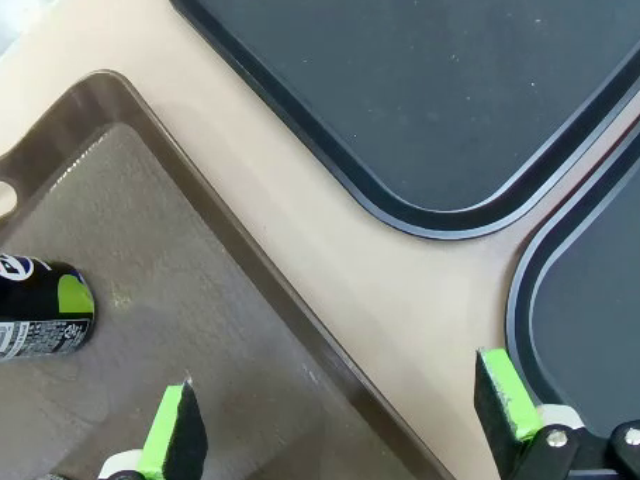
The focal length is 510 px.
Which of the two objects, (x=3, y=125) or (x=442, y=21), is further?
(x=3, y=125)

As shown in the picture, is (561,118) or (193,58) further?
(193,58)

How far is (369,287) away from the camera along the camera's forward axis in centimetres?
24.4

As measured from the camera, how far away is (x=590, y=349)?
8.83 inches

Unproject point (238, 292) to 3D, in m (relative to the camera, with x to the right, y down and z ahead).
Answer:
(-0.040, 0.026, 0.250)

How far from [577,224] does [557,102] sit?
0.207ft

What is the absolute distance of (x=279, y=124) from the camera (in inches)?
10.14

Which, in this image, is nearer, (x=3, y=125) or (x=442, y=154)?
(x=442, y=154)

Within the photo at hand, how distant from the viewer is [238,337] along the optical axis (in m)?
0.249

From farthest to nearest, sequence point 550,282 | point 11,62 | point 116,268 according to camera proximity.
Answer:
point 11,62 > point 116,268 > point 550,282

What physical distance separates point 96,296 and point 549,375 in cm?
24.0

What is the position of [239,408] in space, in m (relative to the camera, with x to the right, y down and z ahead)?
(-0.039, 0.085, 0.245)

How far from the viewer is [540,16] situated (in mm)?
240

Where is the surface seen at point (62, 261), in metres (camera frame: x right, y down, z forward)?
(-0.147, 0.013, 0.267)

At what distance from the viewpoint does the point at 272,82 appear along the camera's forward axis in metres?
0.258

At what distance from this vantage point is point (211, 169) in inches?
10.26

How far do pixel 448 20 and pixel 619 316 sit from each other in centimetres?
17.6

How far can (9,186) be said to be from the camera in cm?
27.7

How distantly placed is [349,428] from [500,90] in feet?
0.601

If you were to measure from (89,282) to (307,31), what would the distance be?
0.182 meters

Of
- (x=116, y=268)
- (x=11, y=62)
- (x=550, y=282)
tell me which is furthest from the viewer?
(x=11, y=62)

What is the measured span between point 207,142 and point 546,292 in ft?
0.619

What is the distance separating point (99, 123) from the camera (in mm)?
268
